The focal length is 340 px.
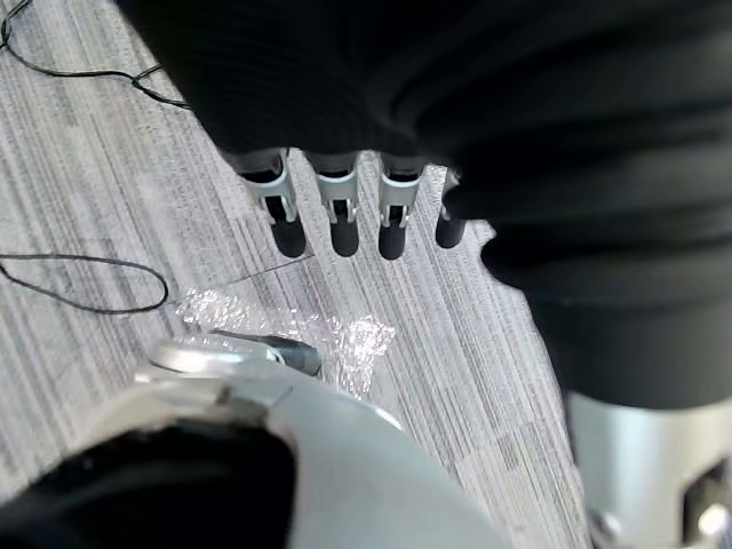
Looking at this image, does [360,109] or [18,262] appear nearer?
[360,109]

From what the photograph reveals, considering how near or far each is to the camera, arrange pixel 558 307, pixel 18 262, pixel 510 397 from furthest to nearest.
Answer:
pixel 510 397, pixel 18 262, pixel 558 307

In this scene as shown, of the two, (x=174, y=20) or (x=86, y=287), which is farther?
(x=86, y=287)

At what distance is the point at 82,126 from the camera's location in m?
0.493

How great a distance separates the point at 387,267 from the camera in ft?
1.929

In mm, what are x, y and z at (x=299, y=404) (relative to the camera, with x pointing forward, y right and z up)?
(261, -58, -90)

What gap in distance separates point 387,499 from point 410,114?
21.6cm

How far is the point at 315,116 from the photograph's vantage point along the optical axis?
0.260ft

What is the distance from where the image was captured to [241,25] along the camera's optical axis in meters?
0.061

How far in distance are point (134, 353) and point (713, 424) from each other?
1.972ft

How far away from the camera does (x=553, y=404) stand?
633 millimetres

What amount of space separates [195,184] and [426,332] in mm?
432

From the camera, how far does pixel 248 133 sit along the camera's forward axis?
0.290 feet

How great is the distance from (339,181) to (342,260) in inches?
17.09

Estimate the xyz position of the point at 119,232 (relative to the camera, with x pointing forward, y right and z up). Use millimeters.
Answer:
(496, -366, 75)

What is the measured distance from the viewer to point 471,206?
0.066 metres

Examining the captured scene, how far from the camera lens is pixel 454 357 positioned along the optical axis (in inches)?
23.85

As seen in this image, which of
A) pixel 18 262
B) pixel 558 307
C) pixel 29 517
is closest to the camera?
pixel 558 307

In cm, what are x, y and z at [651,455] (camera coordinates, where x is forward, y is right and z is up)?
(6.2, 5.0, -3.1)

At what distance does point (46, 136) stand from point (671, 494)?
713mm

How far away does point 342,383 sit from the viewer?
578 mm

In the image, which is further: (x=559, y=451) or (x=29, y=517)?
(x=559, y=451)

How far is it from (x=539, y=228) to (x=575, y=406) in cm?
3.8
